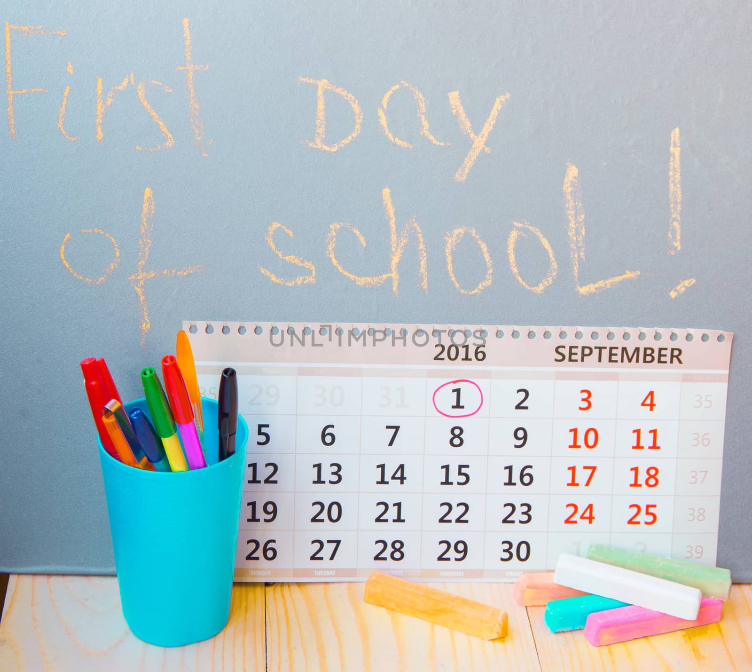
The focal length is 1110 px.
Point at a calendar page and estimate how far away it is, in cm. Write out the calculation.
Pixel: (469, 445)
Endpoints: (210, 430), (721, 445)
Size in pixels = √((721 − 210)² + (445 − 430)²) = 511 px
Physical size ≈ 27.6 cm
Depth = focal length × physical size ÷ size in pixels = 1110 × 27.6 ÷ 511 = 60.0 cm
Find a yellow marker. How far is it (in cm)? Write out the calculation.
Pixel: (190, 380)
Endpoints: (180, 330), (205, 455)
Size in pixels = √((205 − 180)² + (455 − 330)²) = 127 px
Physical size ≈ 6.3 cm
Depth = focal length × physical size ÷ size in pixels = 1110 × 6.3 ÷ 127 = 55.1 cm
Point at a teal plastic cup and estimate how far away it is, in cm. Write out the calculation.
Pixel: (176, 538)
Endpoints: (167, 644), (203, 398)
Size in pixels = √((203 − 167)² + (644 − 398)²) = 249 px
Physical size ≈ 12.2 cm
Depth = focal length × physical size ÷ size in pixels = 1110 × 12.2 ÷ 249 = 54.4 cm
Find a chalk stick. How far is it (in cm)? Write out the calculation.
Pixel: (629, 586)
Endpoints: (556, 566), (699, 605)
Size in pixels = √((699 − 556)² + (605 − 566)²) = 148 px
Physical size ≈ 7.7 cm
Depth = focal length × physical size ÷ size in pixels = 1110 × 7.7 ÷ 148 = 57.8 cm
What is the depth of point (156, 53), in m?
0.553
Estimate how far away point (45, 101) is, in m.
0.556
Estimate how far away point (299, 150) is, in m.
0.565
